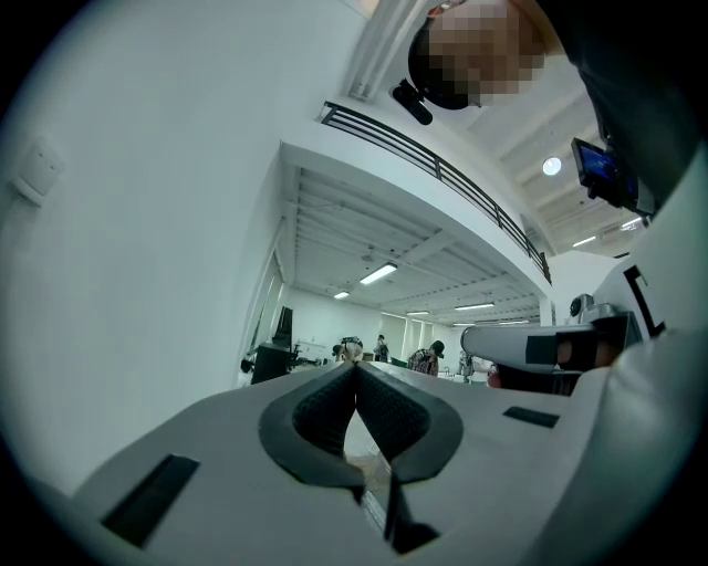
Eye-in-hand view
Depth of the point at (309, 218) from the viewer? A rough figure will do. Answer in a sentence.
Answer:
The point at (309, 218) sits 7 ft from the camera.
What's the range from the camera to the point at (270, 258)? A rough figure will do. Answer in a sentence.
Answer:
The camera sees the point at (270, 258) at a depth of 6 ft.
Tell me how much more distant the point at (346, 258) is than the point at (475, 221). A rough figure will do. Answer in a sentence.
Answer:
How much farther the point at (346, 258) is than the point at (475, 221) from the camera: 6 ft.
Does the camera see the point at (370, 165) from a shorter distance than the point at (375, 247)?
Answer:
yep
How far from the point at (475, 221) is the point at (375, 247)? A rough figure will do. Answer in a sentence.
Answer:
The distance from the point at (375, 247) to the point at (475, 221) is 5 ft.
